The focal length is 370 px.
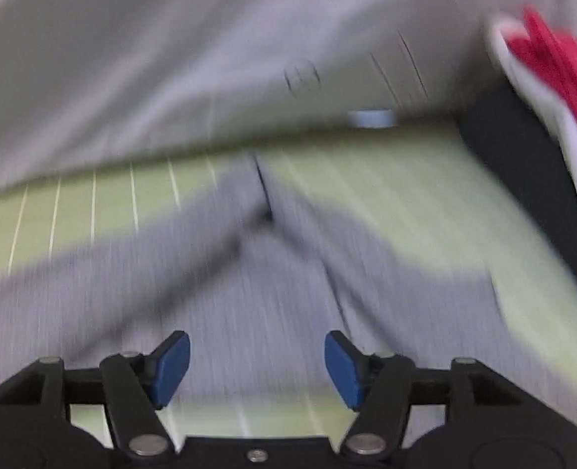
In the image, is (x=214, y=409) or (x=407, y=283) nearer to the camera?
(x=214, y=409)

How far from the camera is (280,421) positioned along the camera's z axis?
0.614 feet

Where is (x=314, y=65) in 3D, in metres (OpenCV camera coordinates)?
(0.025, -0.153, 0.312)

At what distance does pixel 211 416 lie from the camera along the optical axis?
0.18m

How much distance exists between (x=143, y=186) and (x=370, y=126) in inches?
11.22

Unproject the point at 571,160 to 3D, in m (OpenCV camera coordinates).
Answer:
(0.265, -0.070, 0.266)

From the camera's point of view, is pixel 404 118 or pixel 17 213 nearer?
pixel 17 213

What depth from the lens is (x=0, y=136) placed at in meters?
0.27

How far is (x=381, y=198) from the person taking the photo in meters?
0.34

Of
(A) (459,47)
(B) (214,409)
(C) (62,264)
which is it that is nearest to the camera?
(B) (214,409)

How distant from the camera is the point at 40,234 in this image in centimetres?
26.6

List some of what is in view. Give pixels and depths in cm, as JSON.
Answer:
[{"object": "grey garment", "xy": [253, 259], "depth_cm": 26.6}, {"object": "mat", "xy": [392, 180], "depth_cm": 36.8}]

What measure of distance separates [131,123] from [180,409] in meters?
0.26

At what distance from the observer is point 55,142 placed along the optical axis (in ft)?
0.98

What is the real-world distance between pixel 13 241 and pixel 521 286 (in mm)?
445

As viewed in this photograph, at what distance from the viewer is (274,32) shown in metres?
0.29

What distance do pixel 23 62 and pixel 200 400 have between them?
314 millimetres

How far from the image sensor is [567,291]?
28.1cm
